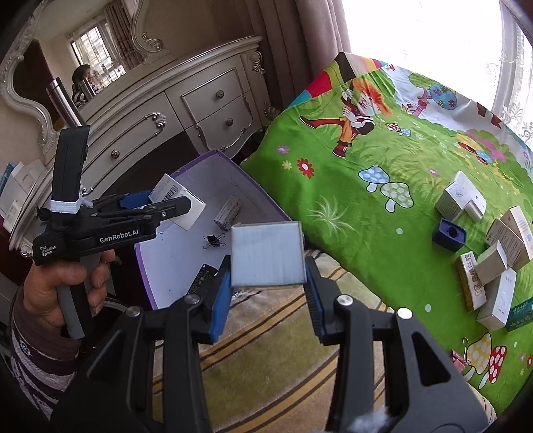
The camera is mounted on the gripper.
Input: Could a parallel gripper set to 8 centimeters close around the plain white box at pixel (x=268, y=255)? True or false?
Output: true
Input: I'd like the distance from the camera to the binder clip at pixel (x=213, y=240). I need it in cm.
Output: 41.5
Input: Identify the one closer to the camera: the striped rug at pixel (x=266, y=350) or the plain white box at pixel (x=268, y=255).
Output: plain white box
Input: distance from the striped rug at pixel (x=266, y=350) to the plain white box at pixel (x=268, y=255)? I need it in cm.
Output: 8.9
